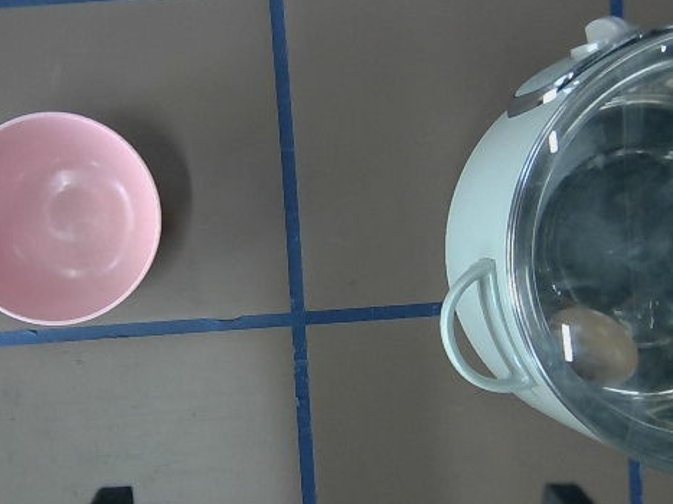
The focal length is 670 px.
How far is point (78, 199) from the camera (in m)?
0.47
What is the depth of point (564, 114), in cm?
35.4
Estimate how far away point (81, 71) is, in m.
0.47
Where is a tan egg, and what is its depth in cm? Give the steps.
Location: (597, 344)
Edge pixels: (569, 308), (623, 381)
Apparent size = sqrt((623 - 569)^2 + (381 - 308)^2) = 91 px
Physical size: about 5.5 cm
Depth = focal length * physical size / apparent size = 670 * 5.5 / 91 = 40.5 cm
